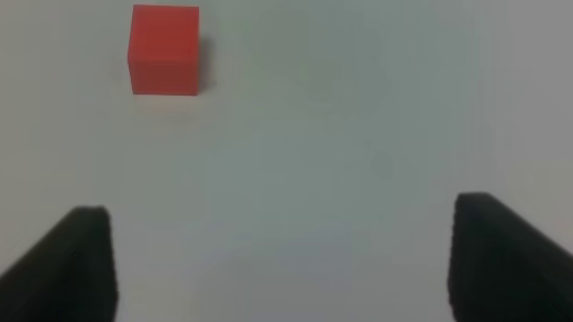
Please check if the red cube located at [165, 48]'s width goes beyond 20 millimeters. Yes
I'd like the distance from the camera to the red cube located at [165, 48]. Roughly 38.7 centimeters
